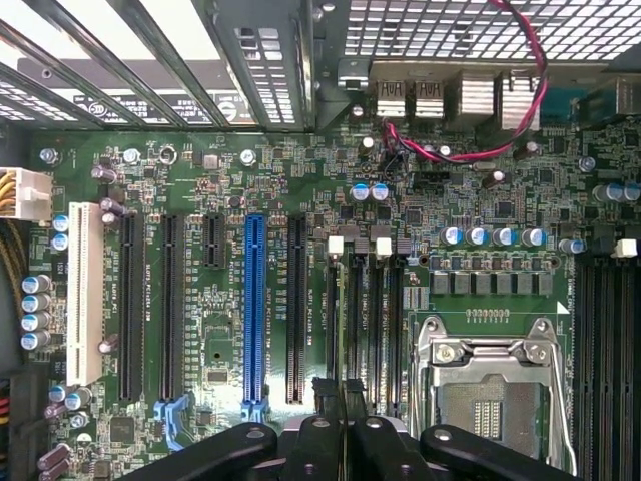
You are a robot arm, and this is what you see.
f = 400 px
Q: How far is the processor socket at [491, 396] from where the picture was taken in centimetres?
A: 19.4
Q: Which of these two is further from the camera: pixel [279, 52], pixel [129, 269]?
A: pixel [129, 269]
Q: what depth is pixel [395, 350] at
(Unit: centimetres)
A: 19.5
